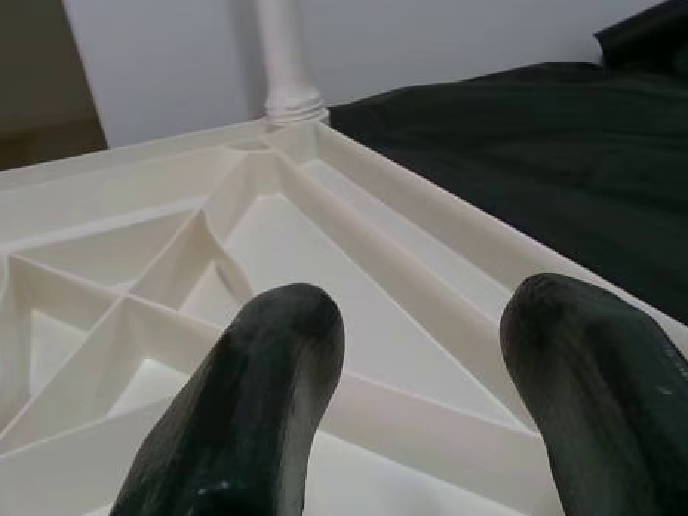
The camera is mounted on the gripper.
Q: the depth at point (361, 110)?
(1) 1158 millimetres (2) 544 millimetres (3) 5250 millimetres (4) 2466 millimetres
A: (2) 544 millimetres
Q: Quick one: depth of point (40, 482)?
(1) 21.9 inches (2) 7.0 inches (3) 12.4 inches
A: (2) 7.0 inches
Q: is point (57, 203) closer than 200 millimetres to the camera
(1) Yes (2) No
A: (2) No
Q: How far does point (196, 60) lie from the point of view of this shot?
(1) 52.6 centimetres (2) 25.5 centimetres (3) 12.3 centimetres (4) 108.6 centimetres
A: (1) 52.6 centimetres
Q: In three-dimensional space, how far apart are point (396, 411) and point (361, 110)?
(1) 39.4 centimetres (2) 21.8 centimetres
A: (1) 39.4 centimetres
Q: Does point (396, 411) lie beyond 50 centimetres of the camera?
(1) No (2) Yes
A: (1) No
